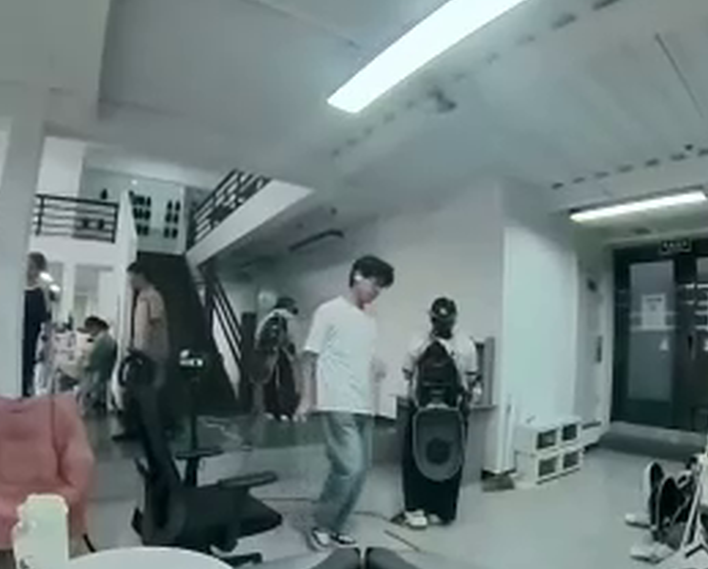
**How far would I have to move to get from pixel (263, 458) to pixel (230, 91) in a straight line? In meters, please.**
Best guess: 2.791 m.

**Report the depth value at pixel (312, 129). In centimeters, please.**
It's 324.4 cm away.

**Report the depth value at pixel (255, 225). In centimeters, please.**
Pixel (255, 225) sits about 469.5 cm away.

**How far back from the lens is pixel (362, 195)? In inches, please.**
It's about 173.9 in away.

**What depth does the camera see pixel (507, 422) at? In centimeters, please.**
Looks like 347.1 cm.

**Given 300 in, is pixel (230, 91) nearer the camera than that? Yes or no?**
yes

